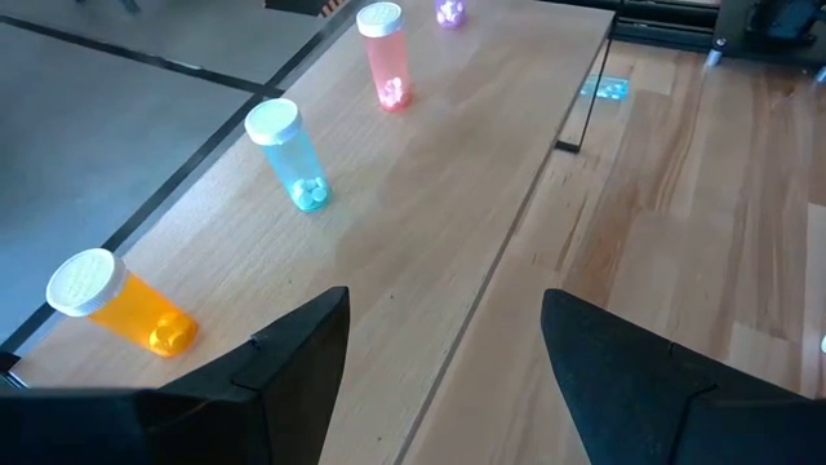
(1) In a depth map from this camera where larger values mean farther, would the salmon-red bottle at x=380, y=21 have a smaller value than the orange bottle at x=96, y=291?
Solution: no
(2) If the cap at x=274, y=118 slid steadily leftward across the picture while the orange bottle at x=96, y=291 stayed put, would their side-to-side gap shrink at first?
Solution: yes
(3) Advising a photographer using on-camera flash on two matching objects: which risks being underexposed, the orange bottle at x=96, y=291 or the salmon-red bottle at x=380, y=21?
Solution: the salmon-red bottle
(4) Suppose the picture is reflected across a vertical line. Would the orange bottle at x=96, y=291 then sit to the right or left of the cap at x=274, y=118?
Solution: right
